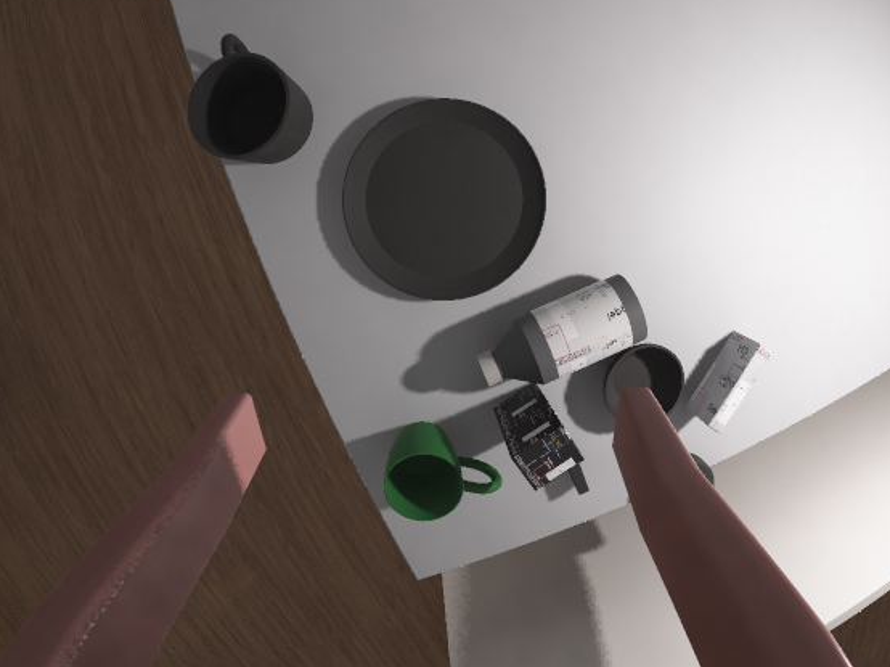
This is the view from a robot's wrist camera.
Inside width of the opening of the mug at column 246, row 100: 76 mm
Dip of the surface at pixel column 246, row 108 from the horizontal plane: 1 deg
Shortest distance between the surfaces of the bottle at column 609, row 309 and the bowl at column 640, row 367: 9 mm
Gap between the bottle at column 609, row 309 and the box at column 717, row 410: 112 mm
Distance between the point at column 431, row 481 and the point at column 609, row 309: 241 mm
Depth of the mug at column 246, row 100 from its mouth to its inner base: 90 mm
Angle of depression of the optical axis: 75 deg
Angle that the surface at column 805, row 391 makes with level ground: 0 deg
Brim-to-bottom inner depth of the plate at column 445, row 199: 11 mm
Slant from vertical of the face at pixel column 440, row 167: 90 deg
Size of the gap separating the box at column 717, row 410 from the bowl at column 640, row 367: 31 mm
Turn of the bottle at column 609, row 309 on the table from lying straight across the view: 23 deg
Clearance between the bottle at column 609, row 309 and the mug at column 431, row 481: 65 mm
